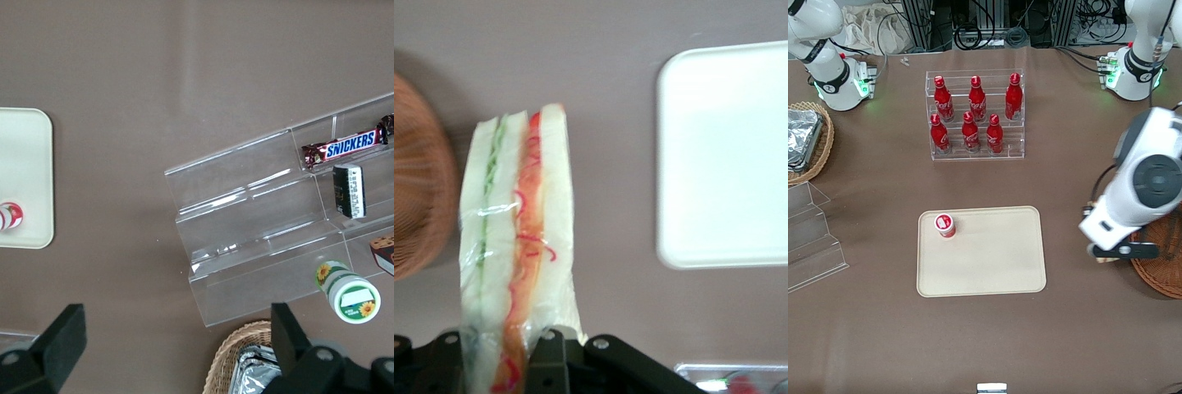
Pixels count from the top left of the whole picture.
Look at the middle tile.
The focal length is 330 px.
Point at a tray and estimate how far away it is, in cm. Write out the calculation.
Position in the image: (748, 148)
Edges: (745, 45), (745, 267)
Apparent span = 267 - 45 = 222 px
Actual span ≈ 27.2 cm
Depth = focal length * actual span / apparent span = 330 * 27.2 / 222 = 40.4 cm
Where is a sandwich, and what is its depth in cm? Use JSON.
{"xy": [515, 241], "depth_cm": 15.0}
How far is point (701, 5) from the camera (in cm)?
34.4
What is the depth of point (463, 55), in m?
0.379
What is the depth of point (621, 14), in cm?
35.3
